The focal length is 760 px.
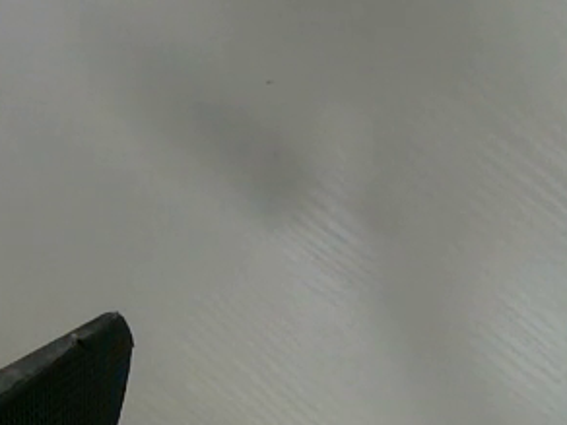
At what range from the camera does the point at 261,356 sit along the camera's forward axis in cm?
30.2

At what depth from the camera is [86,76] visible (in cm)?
28.9

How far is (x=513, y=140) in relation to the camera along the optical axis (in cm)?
26.9

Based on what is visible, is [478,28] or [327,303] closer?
[478,28]

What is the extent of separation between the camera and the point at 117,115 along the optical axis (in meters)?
0.290

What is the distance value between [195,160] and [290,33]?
0.059 metres

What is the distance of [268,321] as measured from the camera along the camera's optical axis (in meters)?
0.298

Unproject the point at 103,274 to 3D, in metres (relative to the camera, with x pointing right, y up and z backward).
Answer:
(-0.070, -0.024, -0.305)

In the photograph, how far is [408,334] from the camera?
29.1 cm

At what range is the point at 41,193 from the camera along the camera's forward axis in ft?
0.990

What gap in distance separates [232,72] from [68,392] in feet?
0.583

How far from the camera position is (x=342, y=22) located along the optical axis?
27.0 cm

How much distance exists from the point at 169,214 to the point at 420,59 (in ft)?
0.362

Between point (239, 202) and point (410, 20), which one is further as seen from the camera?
point (239, 202)

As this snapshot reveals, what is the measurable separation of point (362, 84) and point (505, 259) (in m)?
0.084

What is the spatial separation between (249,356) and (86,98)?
116mm

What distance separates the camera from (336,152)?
0.919ft

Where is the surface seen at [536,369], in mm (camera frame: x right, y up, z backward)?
(98, -61, -285)

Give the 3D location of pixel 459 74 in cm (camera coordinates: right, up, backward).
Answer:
(6.3, 4.9, -26.7)

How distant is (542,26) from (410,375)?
0.458 ft
